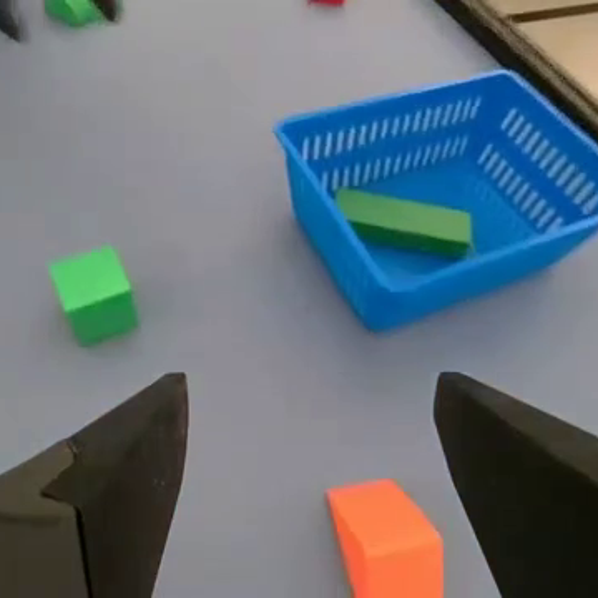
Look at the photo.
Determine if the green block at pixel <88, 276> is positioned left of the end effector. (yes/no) yes
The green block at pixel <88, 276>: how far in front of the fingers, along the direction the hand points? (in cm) about 12.8cm
